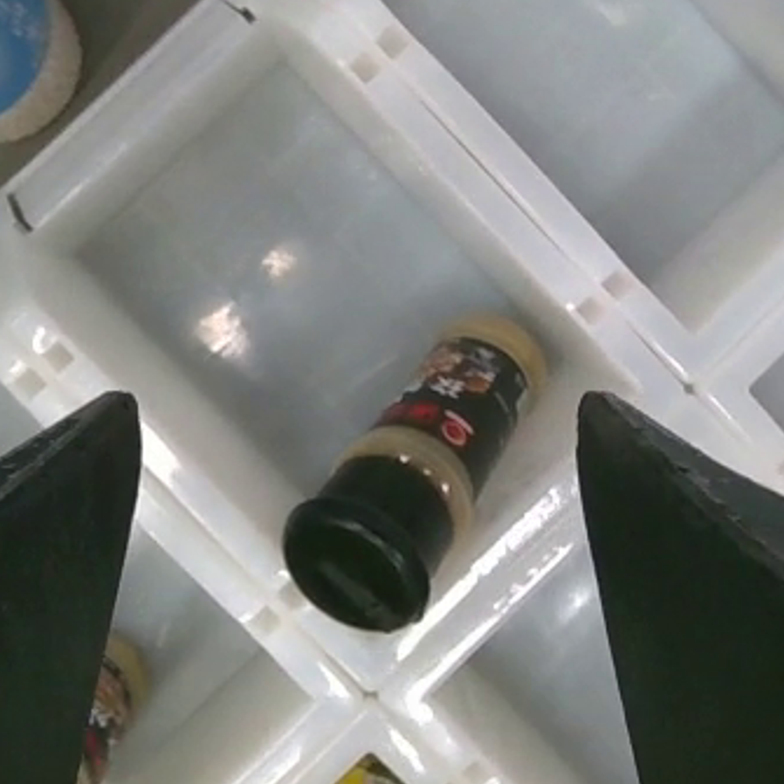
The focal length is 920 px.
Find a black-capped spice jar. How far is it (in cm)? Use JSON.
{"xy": [368, 541], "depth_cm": 22.2}
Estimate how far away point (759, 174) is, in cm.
33.1
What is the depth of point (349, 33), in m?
0.245
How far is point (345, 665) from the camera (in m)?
0.248
